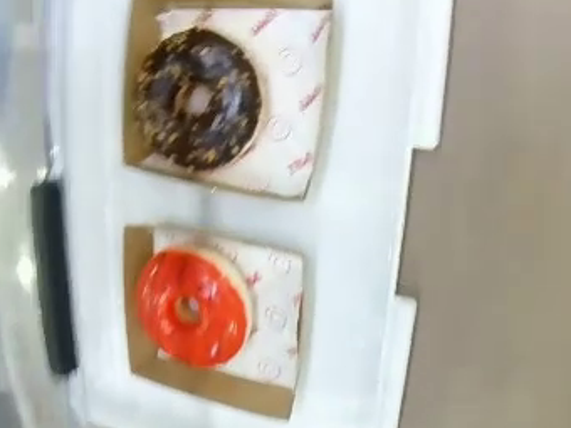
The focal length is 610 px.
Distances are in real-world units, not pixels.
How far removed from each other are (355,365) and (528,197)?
170mm

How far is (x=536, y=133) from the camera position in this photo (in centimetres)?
35.6

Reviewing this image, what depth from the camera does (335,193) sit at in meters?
0.405

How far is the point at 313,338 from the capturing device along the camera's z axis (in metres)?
0.433

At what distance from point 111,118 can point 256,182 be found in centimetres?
12.9

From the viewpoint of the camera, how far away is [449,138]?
1.234ft

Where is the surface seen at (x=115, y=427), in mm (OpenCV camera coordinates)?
(-156, 190, 512)

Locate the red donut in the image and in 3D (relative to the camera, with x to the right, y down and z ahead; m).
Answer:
(192, 304), at (-0.068, 0.065, 0.437)

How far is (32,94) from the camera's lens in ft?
1.506

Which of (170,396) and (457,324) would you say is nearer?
(457,324)

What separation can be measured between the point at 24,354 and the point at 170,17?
1.102ft

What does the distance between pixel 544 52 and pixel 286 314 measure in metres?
0.253

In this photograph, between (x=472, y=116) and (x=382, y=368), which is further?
(x=382, y=368)

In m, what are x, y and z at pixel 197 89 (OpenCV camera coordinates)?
(-0.058, -0.083, 0.394)

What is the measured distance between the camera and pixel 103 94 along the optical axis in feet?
1.482

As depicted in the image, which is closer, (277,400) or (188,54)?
(188,54)

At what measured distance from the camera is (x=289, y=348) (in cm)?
44.1

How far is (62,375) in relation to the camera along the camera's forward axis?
0.266m
